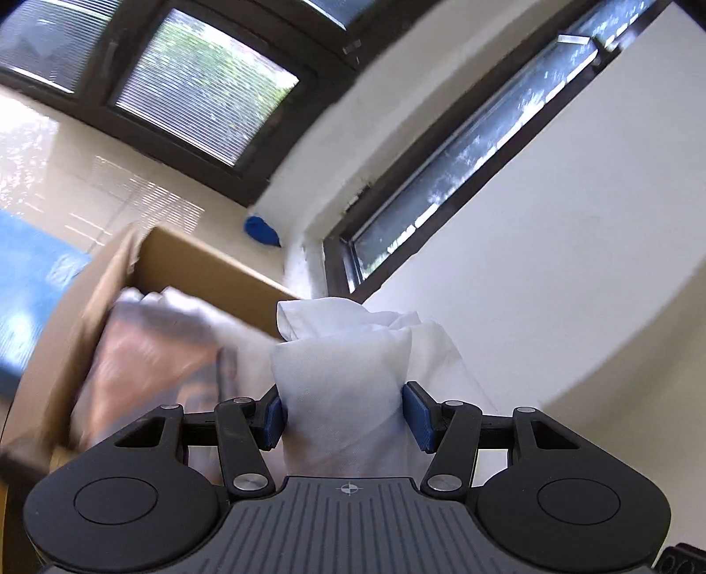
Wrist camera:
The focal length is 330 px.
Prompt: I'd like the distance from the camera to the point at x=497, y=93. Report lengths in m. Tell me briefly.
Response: Its depth is about 0.606 meters.

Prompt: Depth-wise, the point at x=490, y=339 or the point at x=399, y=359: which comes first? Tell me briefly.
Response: Looks like the point at x=399, y=359.

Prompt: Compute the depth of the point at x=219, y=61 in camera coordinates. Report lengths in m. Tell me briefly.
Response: About 0.695 meters from the camera.

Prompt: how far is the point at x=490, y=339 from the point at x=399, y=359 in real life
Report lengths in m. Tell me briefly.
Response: They're about 0.244 meters apart.

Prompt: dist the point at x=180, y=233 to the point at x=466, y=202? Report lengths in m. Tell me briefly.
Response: roughly 0.400 meters

